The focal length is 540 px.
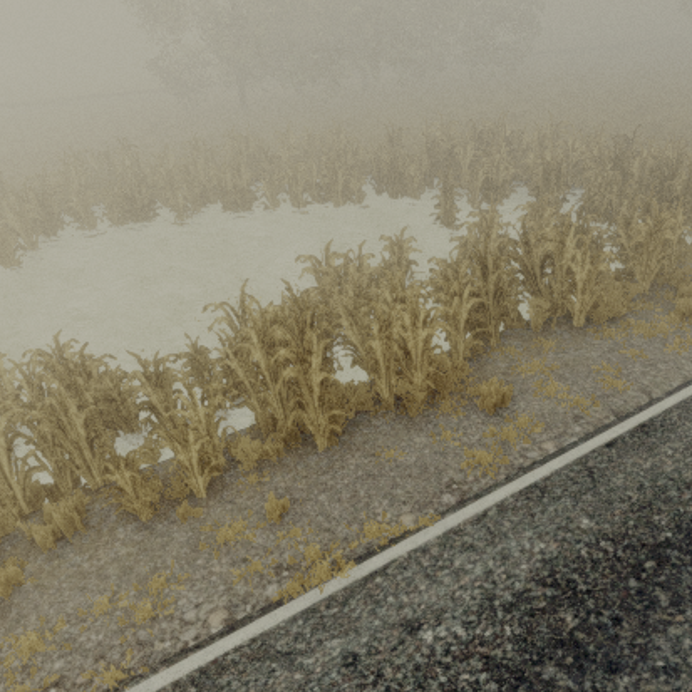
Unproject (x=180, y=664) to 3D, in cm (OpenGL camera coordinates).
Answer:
(-154, -300, -491)

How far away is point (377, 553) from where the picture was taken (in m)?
5.75

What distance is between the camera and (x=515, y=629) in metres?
4.70

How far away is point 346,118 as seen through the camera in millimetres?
31396

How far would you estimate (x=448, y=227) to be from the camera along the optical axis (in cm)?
1579

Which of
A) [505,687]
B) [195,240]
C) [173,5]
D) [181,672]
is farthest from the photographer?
[173,5]

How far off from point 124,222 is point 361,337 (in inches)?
485

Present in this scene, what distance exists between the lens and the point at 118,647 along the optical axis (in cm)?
530

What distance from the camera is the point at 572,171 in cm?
1739

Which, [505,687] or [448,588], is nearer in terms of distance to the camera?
[505,687]

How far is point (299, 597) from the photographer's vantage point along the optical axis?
539 centimetres

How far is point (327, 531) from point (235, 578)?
1.15 metres

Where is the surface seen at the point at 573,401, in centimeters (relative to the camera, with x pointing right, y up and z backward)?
(347, -85, -780)

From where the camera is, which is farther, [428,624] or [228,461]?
[228,461]

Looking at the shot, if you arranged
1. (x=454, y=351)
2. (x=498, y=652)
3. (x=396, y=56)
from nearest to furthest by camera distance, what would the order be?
(x=498, y=652) → (x=454, y=351) → (x=396, y=56)

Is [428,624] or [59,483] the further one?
[59,483]

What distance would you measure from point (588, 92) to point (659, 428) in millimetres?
32571

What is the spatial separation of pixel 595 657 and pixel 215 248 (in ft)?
51.6

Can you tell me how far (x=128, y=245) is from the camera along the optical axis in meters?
18.3

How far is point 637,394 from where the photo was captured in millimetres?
7885
